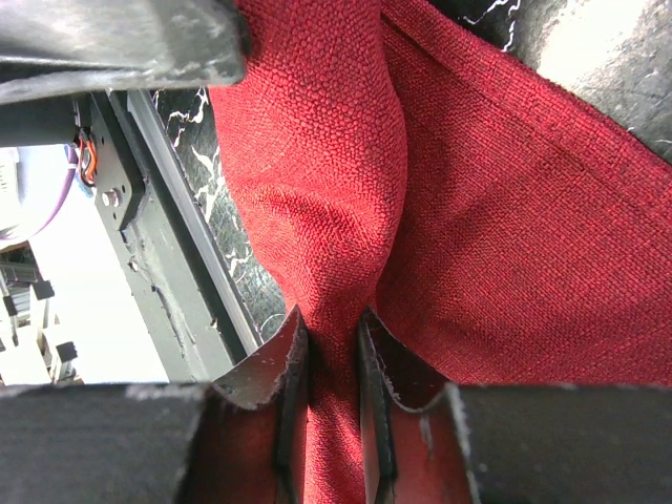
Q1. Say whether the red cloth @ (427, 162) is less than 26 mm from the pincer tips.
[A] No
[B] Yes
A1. A

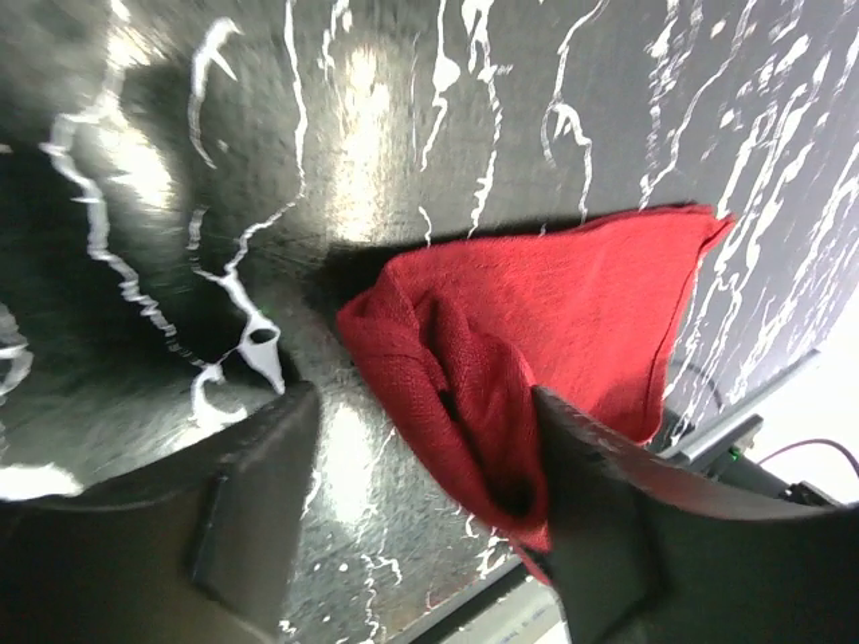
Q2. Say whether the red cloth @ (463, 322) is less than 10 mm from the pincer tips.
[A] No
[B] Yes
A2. A

